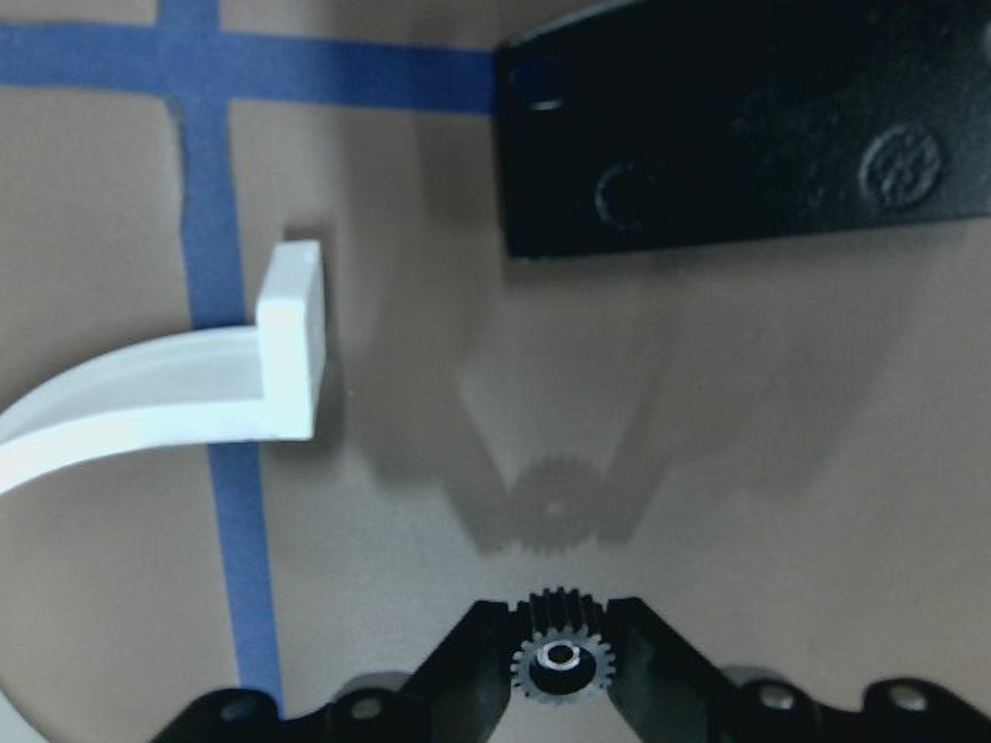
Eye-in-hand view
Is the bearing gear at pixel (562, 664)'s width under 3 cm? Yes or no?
yes
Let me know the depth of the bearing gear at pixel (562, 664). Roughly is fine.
approx. 6 in
